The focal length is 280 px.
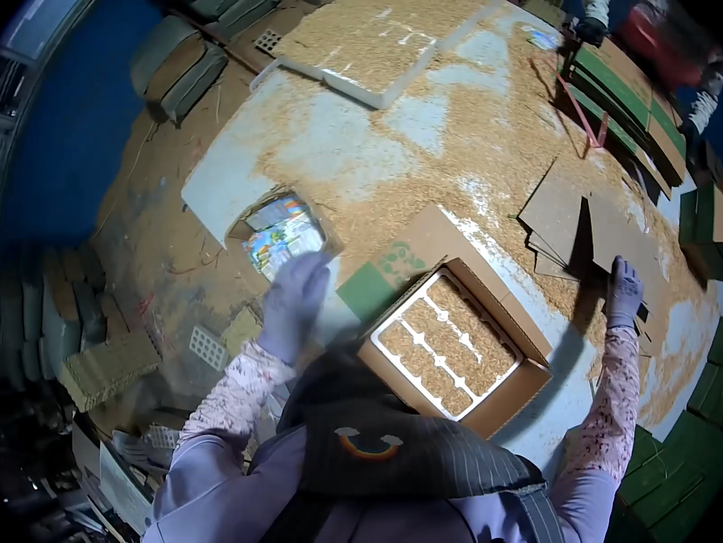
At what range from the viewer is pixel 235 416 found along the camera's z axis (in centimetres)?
30.3

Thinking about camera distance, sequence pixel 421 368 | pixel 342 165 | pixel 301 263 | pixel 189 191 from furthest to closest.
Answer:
1. pixel 189 191
2. pixel 342 165
3. pixel 421 368
4. pixel 301 263

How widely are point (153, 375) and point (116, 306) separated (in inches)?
30.60

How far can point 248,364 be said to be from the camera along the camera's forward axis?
1.068 feet

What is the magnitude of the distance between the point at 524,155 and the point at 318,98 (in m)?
0.519

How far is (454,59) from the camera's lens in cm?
53.3

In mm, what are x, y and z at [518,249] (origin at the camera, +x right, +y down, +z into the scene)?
(332, -46, 521)

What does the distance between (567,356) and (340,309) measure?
55.6 cm

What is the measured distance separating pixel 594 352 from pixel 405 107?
76.0 cm

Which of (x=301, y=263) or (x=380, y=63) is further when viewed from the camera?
(x=380, y=63)

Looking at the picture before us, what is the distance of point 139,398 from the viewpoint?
1418 millimetres

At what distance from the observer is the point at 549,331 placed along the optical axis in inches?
20.11

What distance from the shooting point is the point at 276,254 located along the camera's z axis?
1.763ft

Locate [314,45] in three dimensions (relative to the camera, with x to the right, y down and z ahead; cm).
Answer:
(-11.9, -58.2, 53.4)

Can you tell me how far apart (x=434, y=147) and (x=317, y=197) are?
0.285 m

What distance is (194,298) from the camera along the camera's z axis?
1.595 metres

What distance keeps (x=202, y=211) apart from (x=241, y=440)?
1.993 ft

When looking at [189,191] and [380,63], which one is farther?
[189,191]

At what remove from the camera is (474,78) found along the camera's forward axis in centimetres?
53.3

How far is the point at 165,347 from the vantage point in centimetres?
164.4

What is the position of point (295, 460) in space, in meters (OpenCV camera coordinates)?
(-0.056, 0.164, 0.195)

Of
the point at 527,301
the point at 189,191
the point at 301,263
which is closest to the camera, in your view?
the point at 301,263
